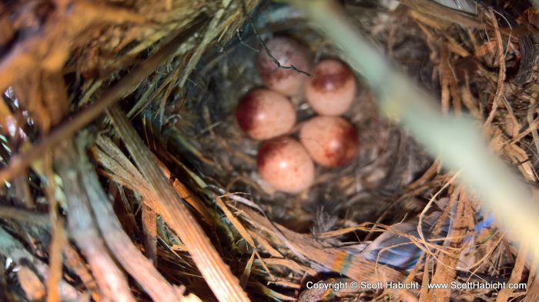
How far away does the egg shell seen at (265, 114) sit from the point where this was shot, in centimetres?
approx. 16.4 cm

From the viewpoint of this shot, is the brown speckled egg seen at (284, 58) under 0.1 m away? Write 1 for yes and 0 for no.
0

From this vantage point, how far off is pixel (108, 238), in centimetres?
approx. 12.5 cm

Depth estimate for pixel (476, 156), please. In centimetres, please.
approx. 13.7 cm

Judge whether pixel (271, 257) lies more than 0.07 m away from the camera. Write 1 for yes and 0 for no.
1

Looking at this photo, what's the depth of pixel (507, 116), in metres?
approx. 0.150 m

